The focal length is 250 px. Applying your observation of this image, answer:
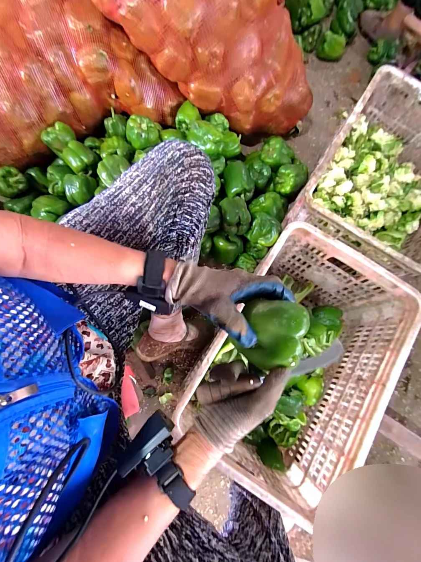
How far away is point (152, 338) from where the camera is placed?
0.583 metres

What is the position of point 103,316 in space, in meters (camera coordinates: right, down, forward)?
(-0.170, 0.059, 0.390)

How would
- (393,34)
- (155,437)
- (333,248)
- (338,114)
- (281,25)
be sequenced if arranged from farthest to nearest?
(393,34), (338,114), (281,25), (333,248), (155,437)

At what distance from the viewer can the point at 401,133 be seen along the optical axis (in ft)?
2.803

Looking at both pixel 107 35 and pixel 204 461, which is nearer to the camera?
pixel 204 461

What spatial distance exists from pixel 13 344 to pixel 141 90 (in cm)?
81.9

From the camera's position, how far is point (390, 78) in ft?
2.473

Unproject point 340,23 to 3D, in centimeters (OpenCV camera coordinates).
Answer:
(53.5, -105.2, 109.9)

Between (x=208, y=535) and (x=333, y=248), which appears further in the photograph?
(x=333, y=248)

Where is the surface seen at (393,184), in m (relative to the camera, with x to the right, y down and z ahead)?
(0.536, -0.278, 0.755)

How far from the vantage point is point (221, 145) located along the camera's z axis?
752 mm

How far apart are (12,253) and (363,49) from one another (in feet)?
5.375

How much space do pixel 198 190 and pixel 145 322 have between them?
41.6 cm

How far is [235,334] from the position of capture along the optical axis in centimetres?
28.0

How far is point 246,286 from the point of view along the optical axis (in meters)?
0.304

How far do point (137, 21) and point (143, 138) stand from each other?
0.227 meters

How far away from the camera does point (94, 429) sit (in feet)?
0.879

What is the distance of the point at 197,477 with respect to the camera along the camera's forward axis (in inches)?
10.45

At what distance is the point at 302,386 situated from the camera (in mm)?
643

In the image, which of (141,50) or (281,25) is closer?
(141,50)

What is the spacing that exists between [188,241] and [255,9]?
2.193 feet

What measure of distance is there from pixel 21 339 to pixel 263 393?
24.2 cm

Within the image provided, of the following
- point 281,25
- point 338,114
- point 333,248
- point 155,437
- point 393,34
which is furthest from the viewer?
point 393,34
